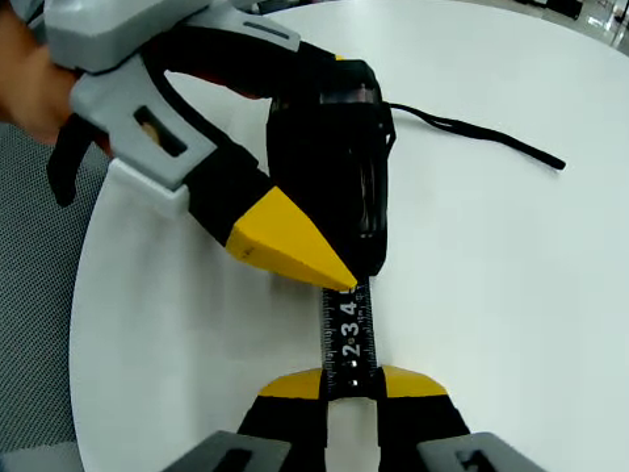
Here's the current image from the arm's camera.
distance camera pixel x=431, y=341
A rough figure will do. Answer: Approx. 118 mm
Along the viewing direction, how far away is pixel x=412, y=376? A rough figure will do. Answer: Approx. 89 mm
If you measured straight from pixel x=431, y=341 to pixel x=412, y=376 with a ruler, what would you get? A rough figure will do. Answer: Approx. 36 mm
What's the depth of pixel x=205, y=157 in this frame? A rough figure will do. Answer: Approx. 83 mm
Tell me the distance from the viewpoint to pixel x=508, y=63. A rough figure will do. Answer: Approx. 202 mm
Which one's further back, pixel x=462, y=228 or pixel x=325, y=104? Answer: Pixel x=462, y=228
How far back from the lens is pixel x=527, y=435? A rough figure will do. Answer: Approx. 82 mm
